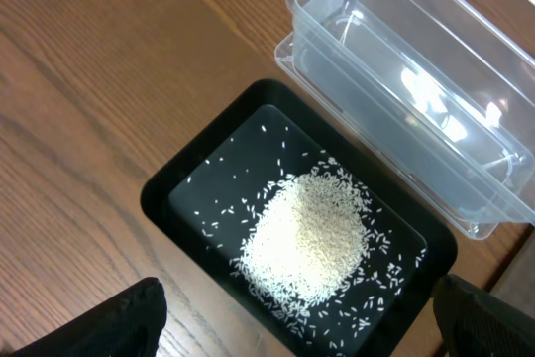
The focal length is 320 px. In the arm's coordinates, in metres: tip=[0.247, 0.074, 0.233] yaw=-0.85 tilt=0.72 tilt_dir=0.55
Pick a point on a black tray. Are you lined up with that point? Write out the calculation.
Black tray: pixel (267, 107)
Going straight down, the gripper lands at: (261, 270)
Error right in the picture ≈ 0.000 m
Error up in the picture ≈ 0.179 m
Picture right, in the arm's axes = (cos(yaw), sin(yaw)) = (cos(-0.85), sin(-0.85)) = (0.660, -0.751)
Picture up, in the arm's axes = (-sin(yaw), cos(yaw)) = (0.751, 0.660)
Move = error right × picture right + error up × picture up = 0.000 × (0.660, -0.751) + 0.179 × (0.751, 0.660) = (0.134, 0.118) m
Target = tip + move = (0.247, 0.074) + (0.134, 0.118) = (0.381, 0.192) m
Length of the move = √(0.134² + 0.118²) = 0.179 m
Lined up (within 0.02 m)? 0.179 ≥ 0.02, so no
